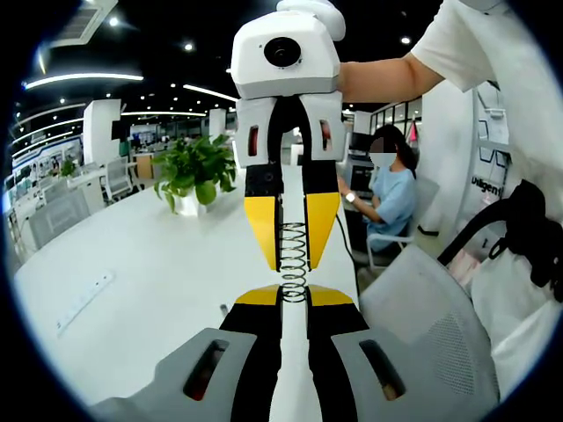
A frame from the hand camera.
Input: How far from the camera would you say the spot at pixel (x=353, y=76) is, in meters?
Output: about 0.194 meters
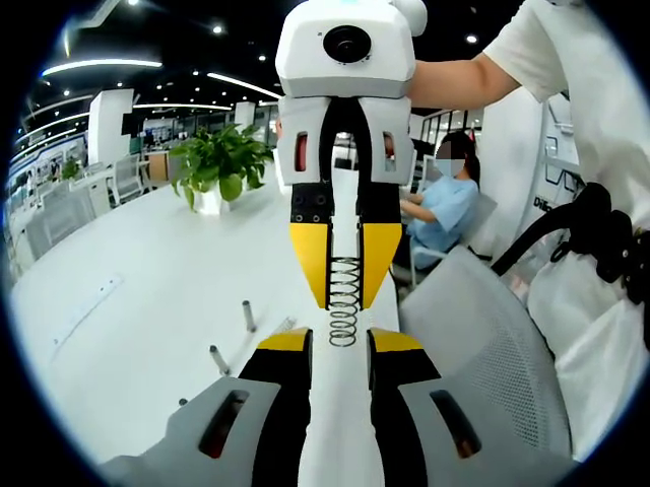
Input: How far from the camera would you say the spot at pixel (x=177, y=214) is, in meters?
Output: about 0.602 meters
